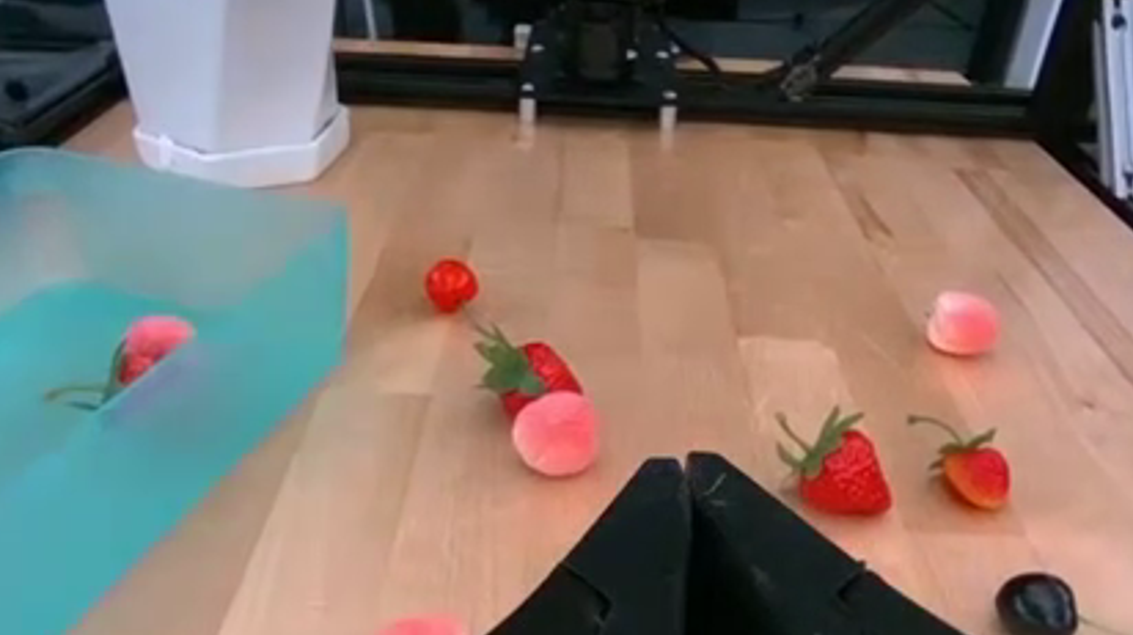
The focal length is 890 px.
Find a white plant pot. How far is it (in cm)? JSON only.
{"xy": [224, 12], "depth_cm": 48.5}
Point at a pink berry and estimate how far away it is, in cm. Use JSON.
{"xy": [554, 430], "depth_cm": 34.3}
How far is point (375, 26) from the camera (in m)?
0.99
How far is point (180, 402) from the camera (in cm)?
29.8
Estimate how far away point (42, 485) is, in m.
0.25
